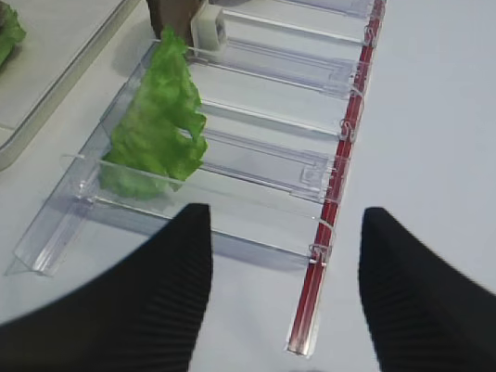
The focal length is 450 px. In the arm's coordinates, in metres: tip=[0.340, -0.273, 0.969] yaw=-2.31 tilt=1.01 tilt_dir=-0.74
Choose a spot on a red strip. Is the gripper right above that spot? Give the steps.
Red strip: pixel (349, 125)
Going straight down, the gripper lands at: (288, 356)
Offset right in the picture ≈ 0.050 m
Offset up in the picture ≈ 0.173 m
Picture right, in the arm's axes = (cos(yaw), sin(yaw)) = (cos(-2.31), sin(-2.31)) = (-0.674, -0.739)
Picture up, in the arm's axes = (-sin(yaw), cos(yaw)) = (0.739, -0.674)
Move = offset right × picture right + offset up × picture up = 0.050 × (-0.674, -0.739) + 0.173 × (0.739, -0.674) = (0.094, -0.154) m
New position = tip + move = (0.340, -0.273) + (0.094, -0.154) = (0.434, -0.427) m
Length of the move = √(0.094² + (-0.154)²) = 0.180 m
Lined up (within 0.02 m)? 0.180 ≥ 0.02, so no
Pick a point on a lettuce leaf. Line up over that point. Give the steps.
Lettuce leaf: pixel (160, 117)
Going straight down, the gripper lands at: (288, 356)
Offset right in the picture ≈ -0.081 m
Offset up in the picture ≈ 0.123 m
Picture right, in the arm's axes = (cos(yaw), sin(yaw)) = (cos(-2.31), sin(-2.31)) = (-0.674, -0.739)
Picture up, in the arm's axes = (-sin(yaw), cos(yaw)) = (0.739, -0.674)
Move = offset right × picture right + offset up × picture up = -0.081 × (-0.674, -0.739) + 0.123 × (0.739, -0.674) = (0.145, -0.023) m
New position = tip + move = (0.340, -0.273) + (0.145, -0.023) = (0.485, -0.296) m
Length of the move = √(0.145² + (-0.023)²) = 0.147 m
Lined up before moving (within 0.02 m)? 0.147 ≥ 0.02, so no
